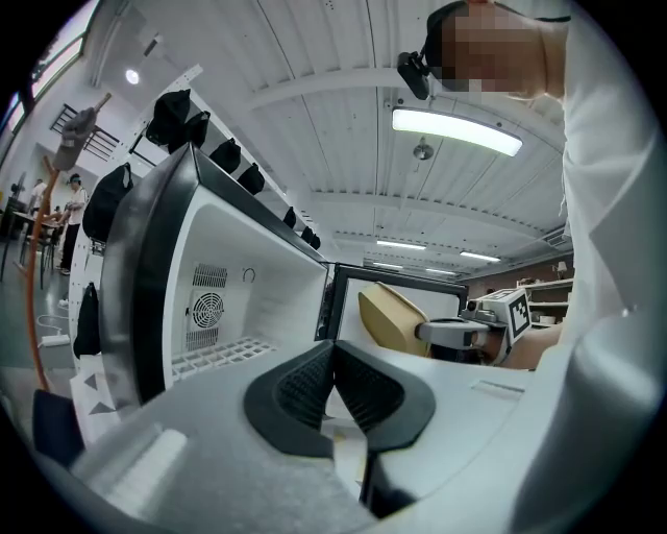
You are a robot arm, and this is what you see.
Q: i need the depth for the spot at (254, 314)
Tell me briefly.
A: Depth: 0.44 metres.
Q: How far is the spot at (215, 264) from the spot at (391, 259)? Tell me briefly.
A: Roughly 4.94 metres in a straight line.
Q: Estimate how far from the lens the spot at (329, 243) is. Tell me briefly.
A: The spot at (329, 243) sits about 4.58 metres away.
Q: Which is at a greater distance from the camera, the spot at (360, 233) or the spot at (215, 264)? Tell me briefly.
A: I'd go with the spot at (360, 233).
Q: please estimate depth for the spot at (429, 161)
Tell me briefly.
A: I'd estimate 1.61 metres.
